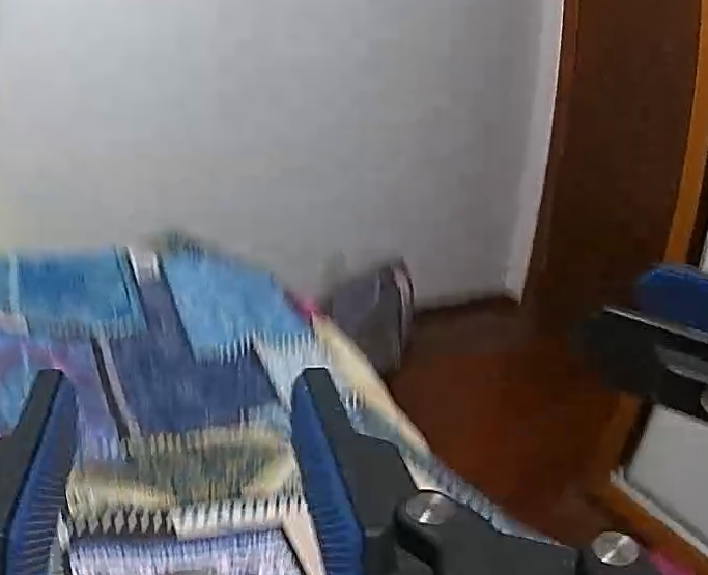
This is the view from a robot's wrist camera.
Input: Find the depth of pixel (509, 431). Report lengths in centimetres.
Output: It's about 175.8 cm away.
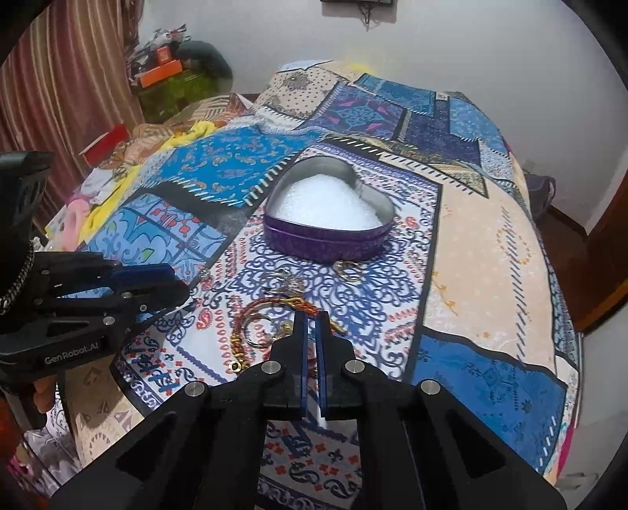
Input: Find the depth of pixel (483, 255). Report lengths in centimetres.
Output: It's about 19.2 cm away.
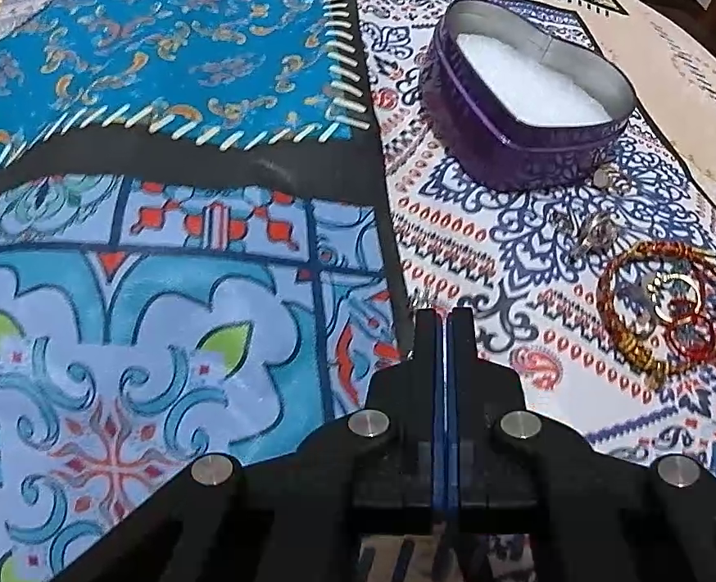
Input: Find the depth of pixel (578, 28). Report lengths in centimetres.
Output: It's about 28.7 cm away.
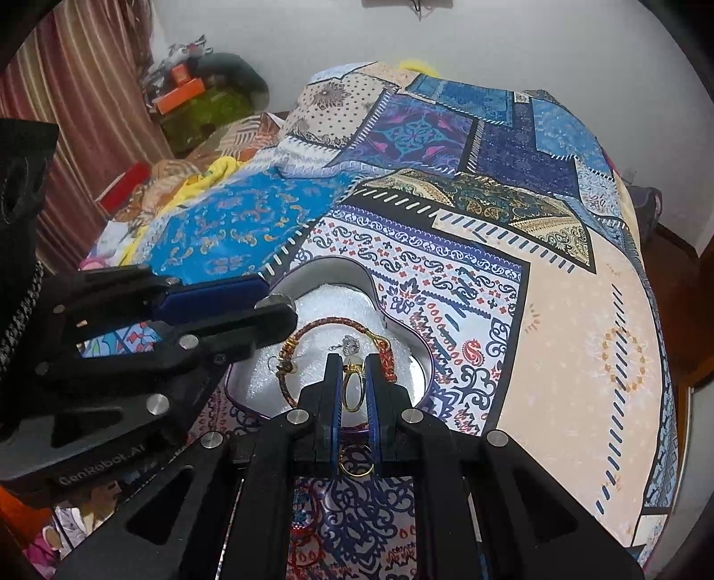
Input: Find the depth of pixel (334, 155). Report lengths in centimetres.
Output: It's about 41.8 cm away.
